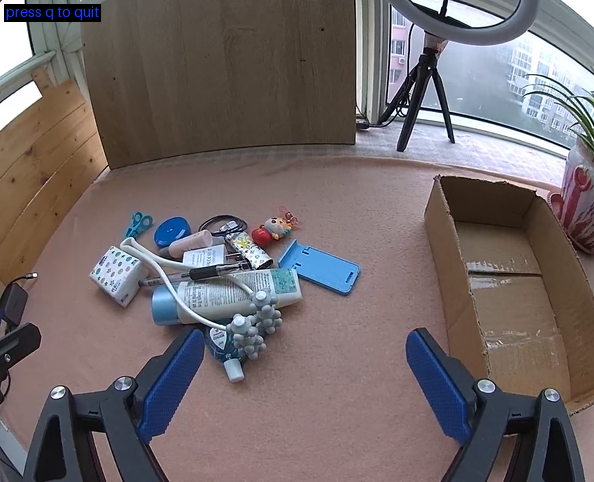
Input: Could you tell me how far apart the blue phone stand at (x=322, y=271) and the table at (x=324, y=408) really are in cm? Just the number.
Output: 13
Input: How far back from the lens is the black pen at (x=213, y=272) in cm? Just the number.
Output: 23
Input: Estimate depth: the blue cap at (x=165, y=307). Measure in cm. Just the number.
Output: 22
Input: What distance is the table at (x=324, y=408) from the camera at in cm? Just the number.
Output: 18
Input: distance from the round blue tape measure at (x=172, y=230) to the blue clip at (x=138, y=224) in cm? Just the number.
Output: 7
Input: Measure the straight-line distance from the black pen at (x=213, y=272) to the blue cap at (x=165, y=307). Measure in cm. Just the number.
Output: 6
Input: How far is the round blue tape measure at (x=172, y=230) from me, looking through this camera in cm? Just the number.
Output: 31
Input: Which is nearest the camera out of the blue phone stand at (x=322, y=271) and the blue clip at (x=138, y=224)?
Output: blue phone stand
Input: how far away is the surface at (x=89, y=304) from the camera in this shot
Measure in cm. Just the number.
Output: 26
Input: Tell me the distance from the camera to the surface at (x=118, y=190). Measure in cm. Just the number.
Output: 43
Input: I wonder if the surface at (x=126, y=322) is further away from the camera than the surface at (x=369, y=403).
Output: yes
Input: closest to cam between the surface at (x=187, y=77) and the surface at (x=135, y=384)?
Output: surface at (x=135, y=384)
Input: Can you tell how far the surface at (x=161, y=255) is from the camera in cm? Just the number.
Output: 29
